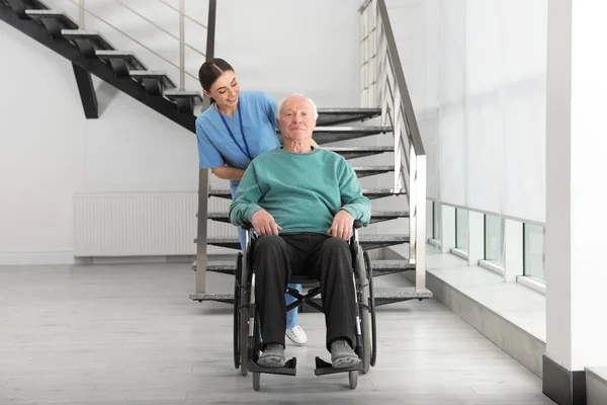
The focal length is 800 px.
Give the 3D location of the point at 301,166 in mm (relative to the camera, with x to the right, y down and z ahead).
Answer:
(-6, -133, 2951)

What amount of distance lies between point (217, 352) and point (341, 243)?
38.0 inches

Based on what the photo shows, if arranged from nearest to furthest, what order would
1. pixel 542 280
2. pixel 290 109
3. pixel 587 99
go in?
pixel 587 99
pixel 290 109
pixel 542 280

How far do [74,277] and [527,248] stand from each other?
3294 mm

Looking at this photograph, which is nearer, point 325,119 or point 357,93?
point 325,119

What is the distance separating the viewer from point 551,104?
2.62 m

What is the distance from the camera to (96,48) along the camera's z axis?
6242mm

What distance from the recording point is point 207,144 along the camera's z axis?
3.46 meters

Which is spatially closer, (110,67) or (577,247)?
(577,247)

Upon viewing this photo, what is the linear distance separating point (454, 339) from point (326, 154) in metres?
1.17

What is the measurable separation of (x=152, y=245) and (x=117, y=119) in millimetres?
1085

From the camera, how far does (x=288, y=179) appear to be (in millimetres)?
2932

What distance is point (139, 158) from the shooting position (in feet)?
21.9

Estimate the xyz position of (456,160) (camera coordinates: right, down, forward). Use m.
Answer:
(0.93, -0.25, 4.83)

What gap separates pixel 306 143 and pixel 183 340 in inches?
47.4

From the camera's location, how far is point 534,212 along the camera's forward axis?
348cm

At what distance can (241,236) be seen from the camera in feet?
11.7

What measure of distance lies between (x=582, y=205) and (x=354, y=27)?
179 inches

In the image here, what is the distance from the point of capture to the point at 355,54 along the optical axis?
6770 mm

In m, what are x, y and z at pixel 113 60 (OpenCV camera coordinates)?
(-1.43, -1.07, 6.03)

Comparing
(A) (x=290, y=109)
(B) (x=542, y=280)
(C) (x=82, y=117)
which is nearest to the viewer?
(A) (x=290, y=109)

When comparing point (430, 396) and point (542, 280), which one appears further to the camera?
point (542, 280)

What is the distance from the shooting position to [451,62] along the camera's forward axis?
4949 mm
